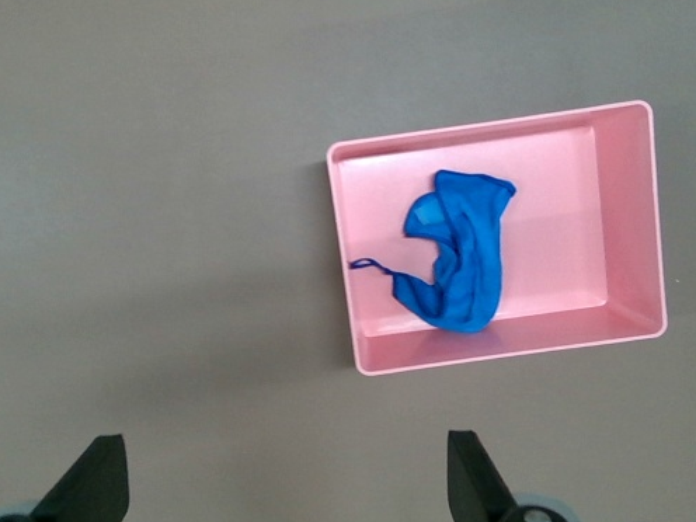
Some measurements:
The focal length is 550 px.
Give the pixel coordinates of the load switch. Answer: No load switch visible.
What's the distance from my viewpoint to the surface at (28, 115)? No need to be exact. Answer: 62 cm.
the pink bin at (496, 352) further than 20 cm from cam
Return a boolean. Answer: True
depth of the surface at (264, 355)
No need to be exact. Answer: 67 cm.
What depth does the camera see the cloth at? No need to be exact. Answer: 62 cm.
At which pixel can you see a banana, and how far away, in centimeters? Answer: Can't see any banana.
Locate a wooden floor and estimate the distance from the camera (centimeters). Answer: No wooden floor in view.
